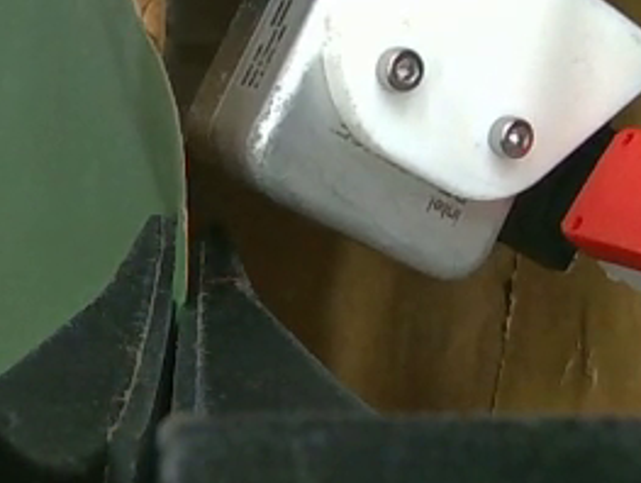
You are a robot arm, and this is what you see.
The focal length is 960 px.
From the camera's viewpoint, the farther of the spot at pixel (264, 437) and the spot at pixel (634, 254) is the spot at pixel (634, 254).
The spot at pixel (264, 437) and the spot at pixel (634, 254) sit about 101 mm from each other.
The distance from the camera to the spot at pixel (549, 74) is 131 mm.
Measured from the camera, the spot at pixel (520, 18) is 127 mm away.
From the viewpoint of this photo, the spot at pixel (366, 237) is 129 mm away.
The distance separating the spot at pixel (366, 237) and the spot at pixel (520, 18) is roughly 36 mm.
From where the picture was taken, the spot at pixel (513, 237) is about 145 mm away.
